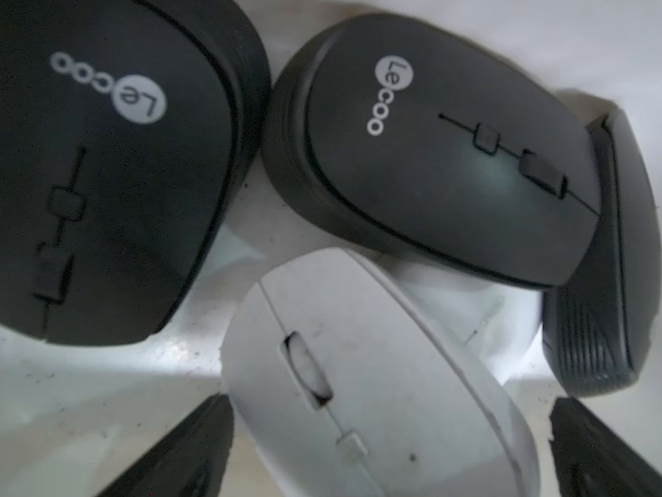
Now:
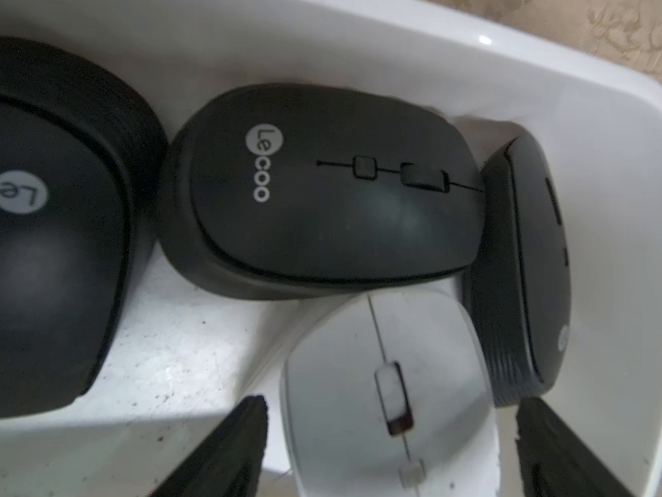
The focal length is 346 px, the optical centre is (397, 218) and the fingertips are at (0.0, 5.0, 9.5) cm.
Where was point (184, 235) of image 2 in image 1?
[290, 148]
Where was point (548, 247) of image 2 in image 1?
[645, 231]
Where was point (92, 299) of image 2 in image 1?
[185, 229]
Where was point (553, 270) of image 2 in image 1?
[648, 255]
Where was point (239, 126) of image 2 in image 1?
[371, 51]
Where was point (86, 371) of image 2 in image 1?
[165, 307]
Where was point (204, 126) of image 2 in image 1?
[335, 42]
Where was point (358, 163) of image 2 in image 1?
[481, 132]
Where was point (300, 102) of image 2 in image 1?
[435, 44]
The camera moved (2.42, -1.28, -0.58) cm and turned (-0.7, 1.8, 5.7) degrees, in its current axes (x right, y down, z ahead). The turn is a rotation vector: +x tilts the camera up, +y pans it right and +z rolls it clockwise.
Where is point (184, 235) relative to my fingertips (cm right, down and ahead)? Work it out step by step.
Same point in image 1: (290, 148)
Lens distortion: small
With the camera's turn undone = (290, 148) rotated by (0.7, -1.8, -5.7) degrees = (271, 155)
Parallax in x = 271 - 184 = 87 px
Pixels from centre = 271 - 397 = -126 px
Depth = (focal length × move right - pixels from centre × move ahead) / parallax = (346 × 2.42 - (-126) × (-0.58)) / 87 = (837.32 - 73.08) / 87 = 764.24 / 87 = 8.8 cm
Right of the camera = (x - centre x) × depth / focal length = (184 - 397) × 8.8 / 346 = -5.4 cm
Down from the camera = (y - centre y) × depth / focal length = (235 - 218) × 8.8 / 346 = 0.4 cm
Offset = (right, down, depth) - fingertips = (-5.4, 0.4, 8.8) - (0.0, 5.0, 9.5) = (-5.4, -4.6, -0.7) cm
Between the fingers? no
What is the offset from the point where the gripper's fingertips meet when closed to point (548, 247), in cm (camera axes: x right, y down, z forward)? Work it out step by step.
Same point in image 1: (645, 231)
Lens distortion: small
With the camera's turn undone = (645, 231) rotated by (0.7, -1.8, -5.7) degrees = (629, 203)
Parallax in x = 629 - 548 = 81 px
Pixels from centre = 629 - 397 = 232 px
Depth = (focal length × move right - pixels from centre × move ahead) / parallax = (346 × 2.42 - 232 × (-0.58)) / 81 = (837.32 - (-134.56)) / 81 = 971.88 / 81 = 12.0 cm
Right of the camera = (x - centre x) × depth / focal length = (548 - 397) × 12.0 / 346 = 5.2 cm
Down from the camera = (y - centre y) × depth / focal length = (247 - 218) × 12.0 / 346 = 1.0 cm
Offset = (right, down, depth) - fingertips = (5.2, 1.0, 12.0) - (0.0, 5.0, 9.5) = (5.2, -4.0, 2.5) cm
Between the fingers? no
